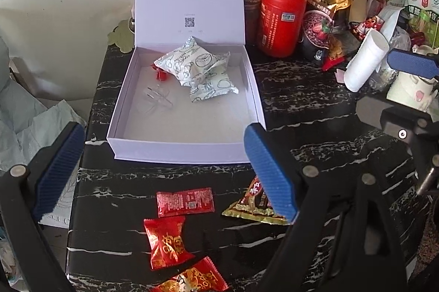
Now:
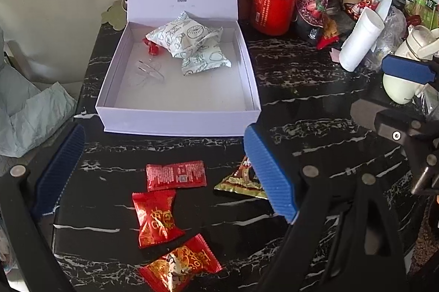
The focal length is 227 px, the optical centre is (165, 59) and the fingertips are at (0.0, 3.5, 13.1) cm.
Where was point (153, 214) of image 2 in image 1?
[165, 239]
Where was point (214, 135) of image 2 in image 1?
[222, 162]
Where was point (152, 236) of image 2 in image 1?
[163, 260]
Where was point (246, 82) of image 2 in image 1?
[253, 107]
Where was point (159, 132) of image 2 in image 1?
[169, 160]
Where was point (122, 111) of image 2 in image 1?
[133, 143]
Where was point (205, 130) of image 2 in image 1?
[213, 157]
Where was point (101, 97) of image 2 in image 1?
[112, 126]
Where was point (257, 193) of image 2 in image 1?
[263, 218]
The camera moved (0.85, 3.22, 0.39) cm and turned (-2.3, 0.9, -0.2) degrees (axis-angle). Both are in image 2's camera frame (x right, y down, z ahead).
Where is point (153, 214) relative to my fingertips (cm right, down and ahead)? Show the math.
Match in image 1: (165, 239)
Lens distortion: too large to triangulate
Depth by eye ≈ 21.3 cm
Right of the camera ≈ -1.3 cm
Down from the camera ≈ 17.5 cm
From the fingertips = (right, down, depth) - fingertips = (-1.3, 17.5, 21.3) - (0.0, 3.5, 13.1) = (-1.3, 14.0, 8.2) cm
Between the fingers? no
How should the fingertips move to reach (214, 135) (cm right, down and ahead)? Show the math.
Match in image 1: (222, 162)
Lens distortion: too large to triangulate
Depth by eye ≈ 31.2 cm
Right of the camera ≈ 7.2 cm
Down from the camera ≈ 11.1 cm
From the fingertips = (right, down, depth) - fingertips = (7.2, 11.1, 31.2) - (0.0, 3.5, 13.1) = (7.2, 7.6, 18.1) cm
Between the fingers? no
